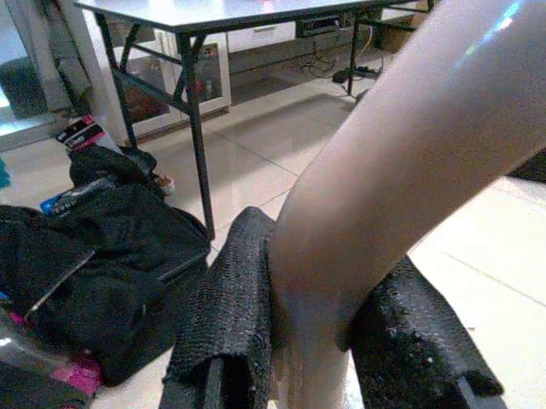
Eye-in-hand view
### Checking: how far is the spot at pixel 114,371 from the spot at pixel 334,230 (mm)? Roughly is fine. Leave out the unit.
887

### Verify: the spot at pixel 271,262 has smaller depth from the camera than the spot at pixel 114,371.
Yes

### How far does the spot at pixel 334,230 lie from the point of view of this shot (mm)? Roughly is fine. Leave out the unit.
56

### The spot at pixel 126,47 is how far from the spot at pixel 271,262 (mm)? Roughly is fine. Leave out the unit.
1334

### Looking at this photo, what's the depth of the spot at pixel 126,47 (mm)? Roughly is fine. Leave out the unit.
1179

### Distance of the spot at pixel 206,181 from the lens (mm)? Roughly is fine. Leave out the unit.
1063

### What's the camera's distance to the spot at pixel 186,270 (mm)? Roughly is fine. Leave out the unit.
813

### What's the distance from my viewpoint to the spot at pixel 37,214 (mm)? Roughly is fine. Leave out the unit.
818

